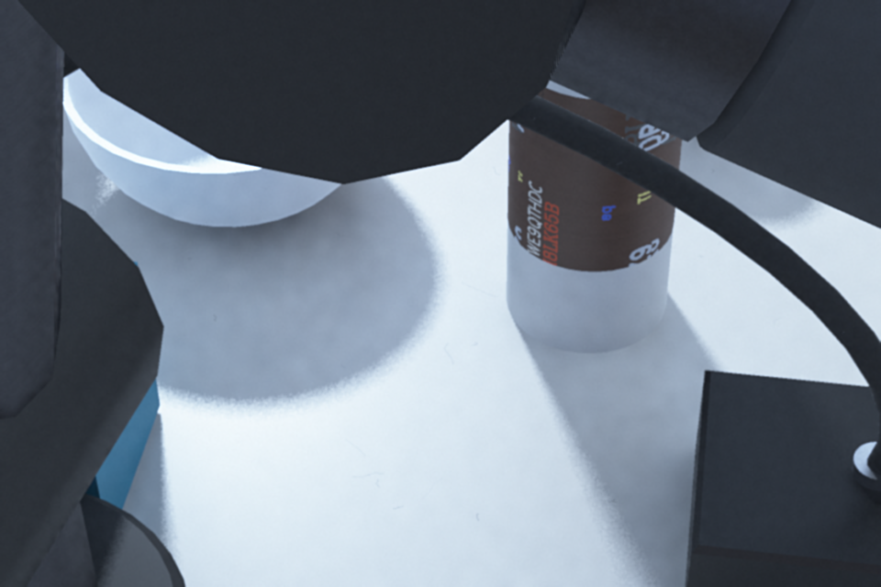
The spot at pixel 98,479 appears at a camera distance of sixty centimetres.
Relative to the camera, the spot at pixel 873,527 sits at a depth of fifty-seven centimetres.
Taking depth into account, the spot at pixel 710,467 and the spot at pixel 873,527 are five centimetres apart.
The image puts the spot at pixel 540,94 at a depth of sixty-two centimetres.
In camera coordinates, the spot at pixel 710,467 has a depth of fifty-nine centimetres.
Measured from the camera, the spot at pixel 114,548 is fifty-eight centimetres away.
As for the spot at pixel 28,394 and the spot at pixel 170,248, the farther away is the spot at pixel 170,248.
